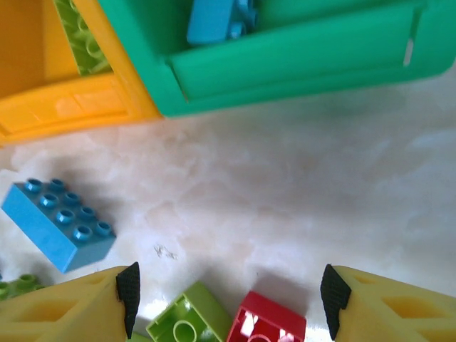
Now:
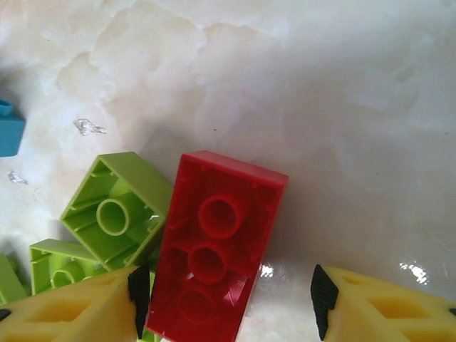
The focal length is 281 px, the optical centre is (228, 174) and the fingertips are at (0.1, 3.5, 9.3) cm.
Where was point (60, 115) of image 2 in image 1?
[143, 239]
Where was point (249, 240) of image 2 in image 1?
out of view
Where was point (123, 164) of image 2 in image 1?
[196, 296]
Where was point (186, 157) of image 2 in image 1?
[242, 307]
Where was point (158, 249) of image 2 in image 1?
out of view
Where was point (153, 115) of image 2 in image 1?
[214, 254]
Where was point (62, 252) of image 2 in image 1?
out of view
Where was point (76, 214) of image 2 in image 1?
[157, 325]
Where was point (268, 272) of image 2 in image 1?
out of view
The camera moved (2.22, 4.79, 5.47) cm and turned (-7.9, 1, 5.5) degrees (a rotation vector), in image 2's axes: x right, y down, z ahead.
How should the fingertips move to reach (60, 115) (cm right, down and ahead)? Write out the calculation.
Same point in image 1: (143, 239)
Lens distortion: small
With the camera's turn undone = (143, 239) rotated by (7.9, -1, -5.5) degrees = (144, 207)
Shift in y = 207 - 115 = 92 px
Pixels from centre = 207 - 174 = 33 px
Depth = (focal length · move down - pixels from centre · move ahead) / shift = (281 · 4.79 - 33 · 5.47) / 92 = (1345.99 - 180.51) / 92 = 1165.48 / 92 = 12.7 cm
Right of the camera = (x - centre x) · depth / focal length = (60 - 228) · 12.7 / 281 = -7.6 cm
Down from the camera = (y - centre y) · depth / focal length = (115 - 174) · 12.7 / 281 = -2.7 cm
Offset = (right, down, depth) - fingertips = (-7.6, -2.7, 12.7) - (0.1, 3.5, 9.3) = (-7.7, -6.2, 3.4) cm
Would closing now pinch that exact spot? no
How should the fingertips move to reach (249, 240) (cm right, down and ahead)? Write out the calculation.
Same point in image 1: out of view, so can't triangulate
Depth by eye ≈ 9.1 cm
Right of the camera = (x - centre x) · depth / focal length = (249 - 228) · 9.1 / 281 = 0.7 cm
Down from the camera = (y - centre y) · depth / focal length = (240 - 174) · 9.1 / 281 = 2.1 cm
Offset = (right, down, depth) - fingertips = (0.7, 2.1, 9.1) - (0.1, 3.5, 9.3) = (0.6, -1.4, -0.2) cm
Would closing now pinch that exact spot? maybe
